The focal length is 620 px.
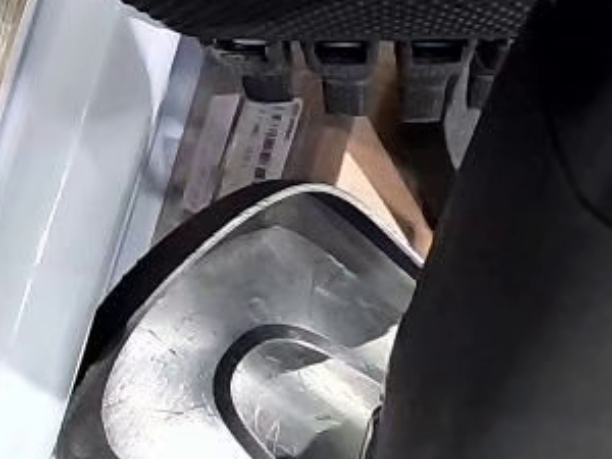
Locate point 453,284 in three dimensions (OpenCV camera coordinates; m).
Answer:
(0.020, 0.007, 0.081)

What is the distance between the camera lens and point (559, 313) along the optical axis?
0.07 meters

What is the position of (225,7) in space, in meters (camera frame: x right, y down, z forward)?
(-0.012, -0.032, 0.090)

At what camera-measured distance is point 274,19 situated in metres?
0.09

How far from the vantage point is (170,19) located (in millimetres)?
96

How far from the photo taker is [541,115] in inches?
2.49

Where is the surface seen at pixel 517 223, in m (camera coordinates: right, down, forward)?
(0.024, -0.001, 0.069)

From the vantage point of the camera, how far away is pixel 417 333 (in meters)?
0.09

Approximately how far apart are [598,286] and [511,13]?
0.129ft

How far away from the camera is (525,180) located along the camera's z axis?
67 millimetres

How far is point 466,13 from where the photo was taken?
0.270ft

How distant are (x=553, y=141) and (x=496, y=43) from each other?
5.4 centimetres

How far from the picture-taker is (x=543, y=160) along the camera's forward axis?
0.211 feet

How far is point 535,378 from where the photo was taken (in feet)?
0.25
